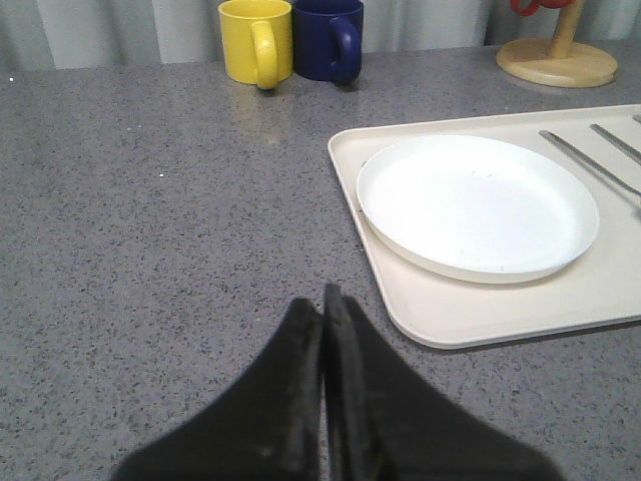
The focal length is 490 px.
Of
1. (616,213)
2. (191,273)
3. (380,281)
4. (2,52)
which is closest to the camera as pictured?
(380,281)

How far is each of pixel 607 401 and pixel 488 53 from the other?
21.28 inches

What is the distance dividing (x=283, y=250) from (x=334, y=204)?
0.225ft

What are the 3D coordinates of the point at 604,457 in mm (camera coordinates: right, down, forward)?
(143, 121, 249)

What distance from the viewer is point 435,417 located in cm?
6.9

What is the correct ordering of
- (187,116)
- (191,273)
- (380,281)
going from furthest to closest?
(187,116)
(191,273)
(380,281)

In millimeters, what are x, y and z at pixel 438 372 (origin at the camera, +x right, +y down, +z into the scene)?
(68, 90, 288)

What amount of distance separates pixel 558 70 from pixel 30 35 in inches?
26.31

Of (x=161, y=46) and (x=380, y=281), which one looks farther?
(x=161, y=46)

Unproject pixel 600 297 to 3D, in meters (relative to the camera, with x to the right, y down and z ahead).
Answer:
(0.187, 0.053, 0.333)

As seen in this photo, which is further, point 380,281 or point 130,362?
point 380,281

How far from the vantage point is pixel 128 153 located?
0.480 metres

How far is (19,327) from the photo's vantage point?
0.313 metres

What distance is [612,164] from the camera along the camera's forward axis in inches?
18.20

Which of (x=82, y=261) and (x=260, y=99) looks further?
(x=260, y=99)

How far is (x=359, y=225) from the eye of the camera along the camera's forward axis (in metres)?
0.374

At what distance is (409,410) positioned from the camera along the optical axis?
0.071 metres

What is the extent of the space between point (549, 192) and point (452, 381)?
211mm

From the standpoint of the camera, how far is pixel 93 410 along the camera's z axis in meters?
0.269

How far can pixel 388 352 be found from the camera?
0.297 feet

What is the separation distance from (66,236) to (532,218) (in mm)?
365

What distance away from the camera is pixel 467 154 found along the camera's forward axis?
0.463 metres

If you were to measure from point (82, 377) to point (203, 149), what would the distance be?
10.16 inches
